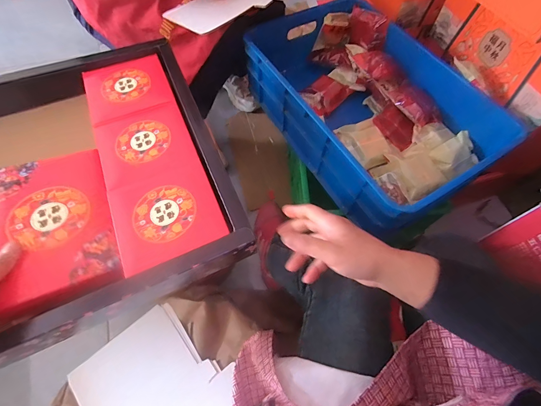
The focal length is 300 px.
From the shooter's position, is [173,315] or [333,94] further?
[333,94]

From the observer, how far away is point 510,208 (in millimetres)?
879

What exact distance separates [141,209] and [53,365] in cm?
58.8

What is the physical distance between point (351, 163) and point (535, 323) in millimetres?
306

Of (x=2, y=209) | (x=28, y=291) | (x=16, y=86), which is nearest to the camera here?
(x=28, y=291)

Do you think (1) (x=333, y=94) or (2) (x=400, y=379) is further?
(1) (x=333, y=94)

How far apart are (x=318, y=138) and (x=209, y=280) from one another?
1.300 ft

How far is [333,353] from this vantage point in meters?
0.379

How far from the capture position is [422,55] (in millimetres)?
625

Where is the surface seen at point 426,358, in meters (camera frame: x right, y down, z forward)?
(0.204, 0.200, 0.391)

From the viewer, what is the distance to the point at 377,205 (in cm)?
48.7

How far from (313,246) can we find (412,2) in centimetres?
70.5

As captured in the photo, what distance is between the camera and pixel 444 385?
0.378m

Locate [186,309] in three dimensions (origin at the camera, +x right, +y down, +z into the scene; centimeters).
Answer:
(-16.8, 21.4, 64.1)

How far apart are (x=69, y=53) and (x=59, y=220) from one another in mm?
1282

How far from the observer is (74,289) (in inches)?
13.86

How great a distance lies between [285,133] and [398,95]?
27.4 cm

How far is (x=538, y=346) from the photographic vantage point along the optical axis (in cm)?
27.2

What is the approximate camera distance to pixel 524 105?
553 millimetres

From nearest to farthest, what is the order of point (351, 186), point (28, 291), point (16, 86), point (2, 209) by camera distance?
1. point (28, 291)
2. point (2, 209)
3. point (351, 186)
4. point (16, 86)

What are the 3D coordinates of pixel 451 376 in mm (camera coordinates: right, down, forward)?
(226, 213, 374)

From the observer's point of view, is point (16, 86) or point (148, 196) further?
point (16, 86)

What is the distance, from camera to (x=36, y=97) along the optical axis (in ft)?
2.434
